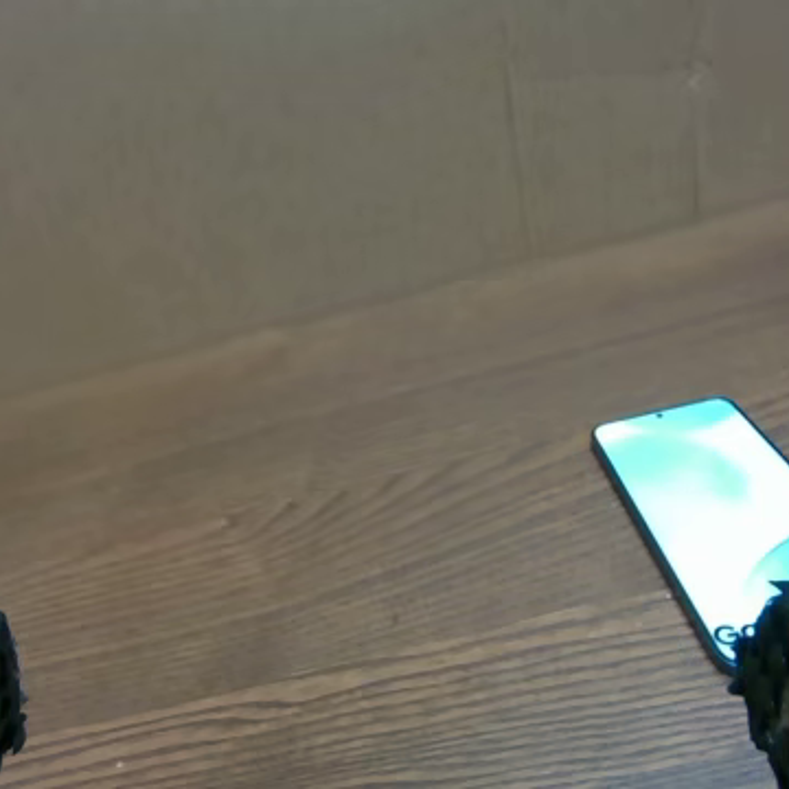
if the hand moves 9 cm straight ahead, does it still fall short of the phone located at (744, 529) Yes
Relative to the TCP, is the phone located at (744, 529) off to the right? Yes
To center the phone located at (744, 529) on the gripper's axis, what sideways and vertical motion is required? 16.0 cm right; 10.8 cm down
